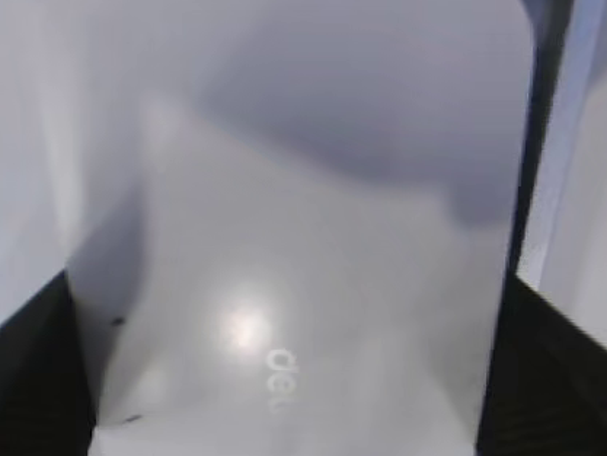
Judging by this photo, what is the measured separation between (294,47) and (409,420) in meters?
0.060

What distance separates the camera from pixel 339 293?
102 millimetres

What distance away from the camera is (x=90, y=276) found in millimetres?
102

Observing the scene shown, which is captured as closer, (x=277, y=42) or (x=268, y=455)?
(x=277, y=42)

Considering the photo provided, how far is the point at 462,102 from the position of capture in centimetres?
9.0

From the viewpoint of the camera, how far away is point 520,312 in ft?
0.333

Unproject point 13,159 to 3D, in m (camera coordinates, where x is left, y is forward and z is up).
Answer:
(0.054, 0.133, 0.013)

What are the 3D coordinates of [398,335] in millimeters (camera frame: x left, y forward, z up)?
(-14, 105, -15)

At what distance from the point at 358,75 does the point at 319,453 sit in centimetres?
6.2

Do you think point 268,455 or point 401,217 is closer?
point 401,217

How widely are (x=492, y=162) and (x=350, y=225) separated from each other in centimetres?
2.0

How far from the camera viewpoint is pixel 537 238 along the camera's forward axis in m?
0.145

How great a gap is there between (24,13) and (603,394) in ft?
0.333

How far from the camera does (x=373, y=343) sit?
10.6 centimetres

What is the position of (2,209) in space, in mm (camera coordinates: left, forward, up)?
(59, 140, 4)

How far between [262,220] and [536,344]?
3.8cm

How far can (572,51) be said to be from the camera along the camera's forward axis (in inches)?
4.68

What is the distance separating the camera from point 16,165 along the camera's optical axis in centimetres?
13.4

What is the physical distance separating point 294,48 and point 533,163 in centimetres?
6.2

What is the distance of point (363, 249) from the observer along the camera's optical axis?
0.324ft
